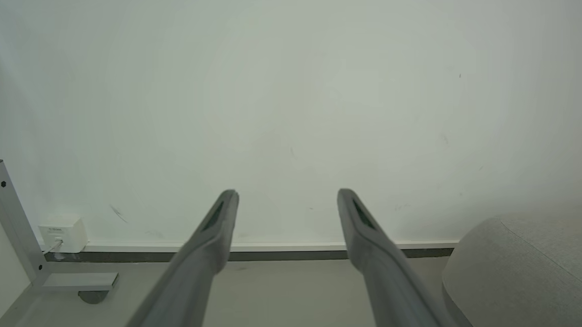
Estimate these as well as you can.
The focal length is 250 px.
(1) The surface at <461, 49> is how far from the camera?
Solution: about 60.3 cm
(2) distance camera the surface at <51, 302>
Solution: about 54.9 cm
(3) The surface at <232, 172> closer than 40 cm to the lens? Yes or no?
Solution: no
